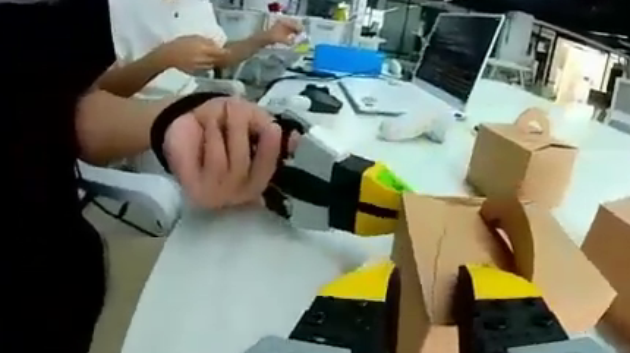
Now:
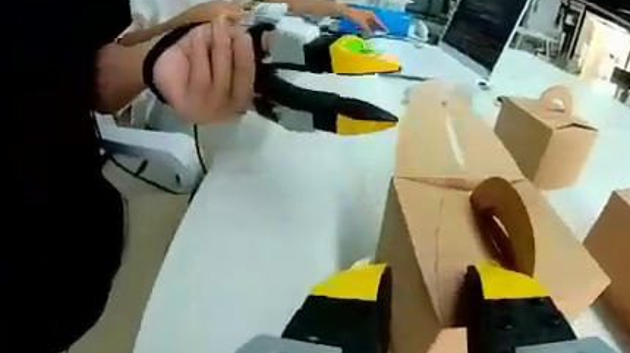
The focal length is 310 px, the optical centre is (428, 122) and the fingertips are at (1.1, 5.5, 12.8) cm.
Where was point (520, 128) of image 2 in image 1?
[498, 153]
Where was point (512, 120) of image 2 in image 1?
[489, 147]
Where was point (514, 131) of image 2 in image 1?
[492, 157]
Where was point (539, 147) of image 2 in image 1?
[519, 170]
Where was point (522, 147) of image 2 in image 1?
[501, 172]
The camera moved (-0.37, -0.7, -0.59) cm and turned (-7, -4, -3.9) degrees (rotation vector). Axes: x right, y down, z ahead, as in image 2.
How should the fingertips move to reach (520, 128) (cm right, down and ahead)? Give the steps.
In image 1: (498, 153)
Lens distortion: small
Without the rotation = (498, 153) rotated by (7, 4, 3.9) degrees = (520, 121)
Shift in y = 121 - 128 = -7 px, too small to triangulate
Depth by eye: about 35.8 cm
Right of the camera: about 11.0 cm
Down from the camera: about 0.6 cm
From the fingertips = (right, down, depth) - fingertips = (11.0, 0.6, 35.8) - (1.1, 5.5, 12.8) = (9.9, -4.9, 23.0) cm
Between the fingers? no
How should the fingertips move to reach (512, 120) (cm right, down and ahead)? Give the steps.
In image 1: (489, 147)
Lens distortion: small
Without the rotation = (489, 147) rotated by (7, 4, 3.9) degrees = (511, 114)
Shift in y = 114 - 120 = -6 px, too small to triangulate
Depth by eye: about 37.2 cm
Right of the camera: about 10.3 cm
Down from the camera: about -0.2 cm
From the fingertips = (right, down, depth) - fingertips = (10.3, -0.2, 37.2) - (1.1, 5.5, 12.8) = (9.2, -5.7, 24.4) cm
Between the fingers? no
